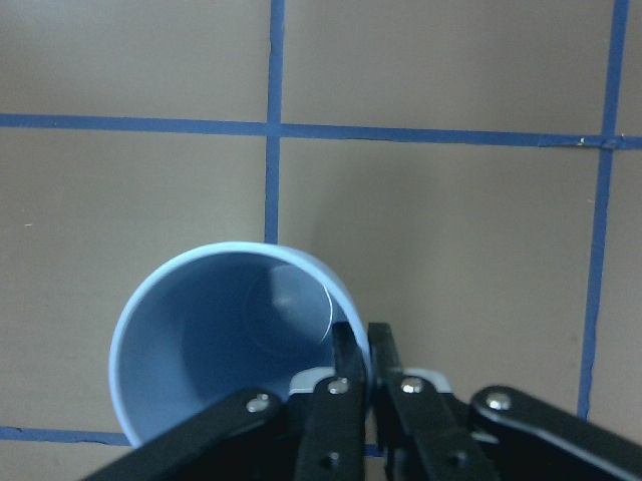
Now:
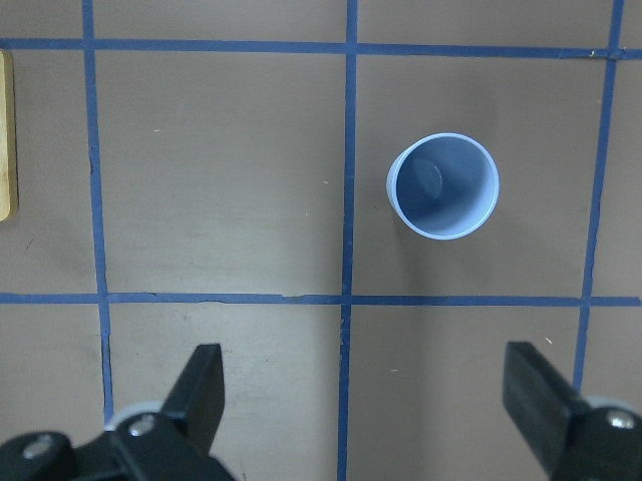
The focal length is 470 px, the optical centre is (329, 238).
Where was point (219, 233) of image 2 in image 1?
[101, 355]
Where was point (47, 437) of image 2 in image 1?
on the gripper
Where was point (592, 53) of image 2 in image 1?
[581, 141]
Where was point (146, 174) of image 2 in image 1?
[14, 278]
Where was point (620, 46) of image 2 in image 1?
[617, 133]
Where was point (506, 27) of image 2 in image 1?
[469, 107]
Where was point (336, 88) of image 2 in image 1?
[253, 178]
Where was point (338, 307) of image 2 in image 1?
hidden
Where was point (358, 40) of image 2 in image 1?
[282, 120]
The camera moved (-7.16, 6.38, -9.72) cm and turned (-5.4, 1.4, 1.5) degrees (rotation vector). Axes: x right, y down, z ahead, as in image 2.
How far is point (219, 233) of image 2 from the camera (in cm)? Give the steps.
Same point in image 1: (101, 355)
Lens distortion: small
With the camera's turn undone = (101, 355) rotated by (5.4, -1.4, -1.5) degrees = (94, 316)
Shift in x = 94 − 219 = -125 px
Pixels from centre = 94 − 329 = -235 px
Depth = (focal length × move right − pixels from centre × move ahead) / shift = (470 × (-7.16) − (-235) × (-9.72)) / (-125) = (-3365.2 − 2284.2) / (-125) = -5649.4 / (-125) = 45.2 cm
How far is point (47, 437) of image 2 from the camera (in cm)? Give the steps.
Same point in image 1: it moves with the camera, so can't triangulate
Estimated depth ≈ 9.6 cm
